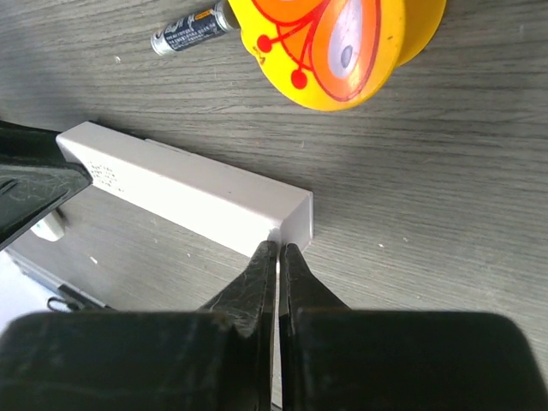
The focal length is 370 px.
Distance of the point at x=509, y=126 from the lens in cm? A rough figure will do. Spell it out. Answer: nine centimetres
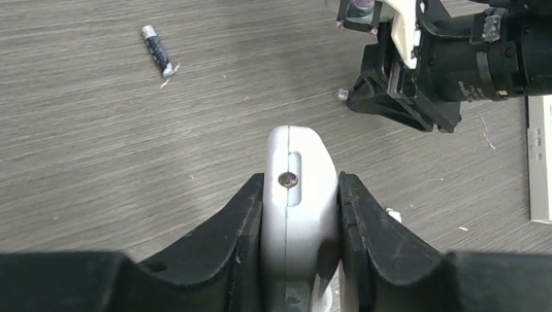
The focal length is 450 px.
Distance of the point at x=508, y=63 from the lens in cm? A rough figure will do. Spell it out. Answer: twenty-five centimetres
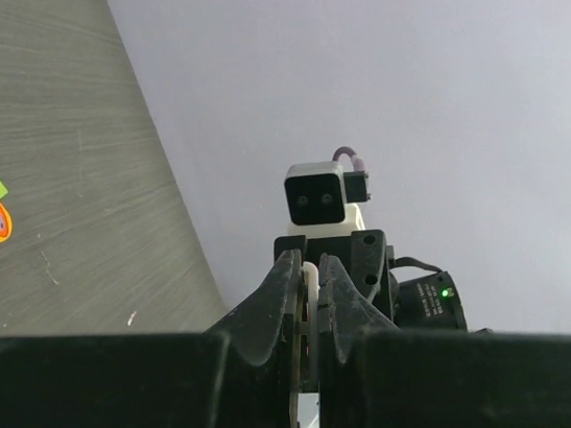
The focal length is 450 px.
Distance of the point at x=319, y=74 from the lens in cm? A rough figure will do. Spell it out. Answer: eighty centimetres
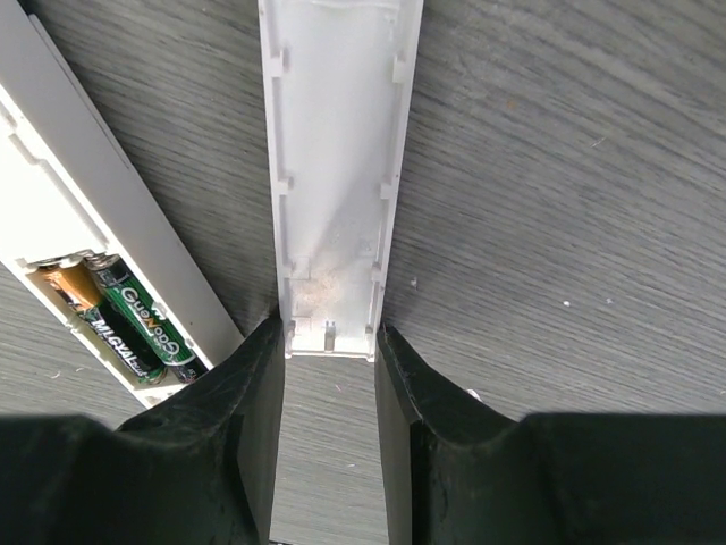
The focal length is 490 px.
Distance of the point at x=655, y=286 from the lens in cm? A rough figure will do. Spell it out. Answer: fourteen centimetres
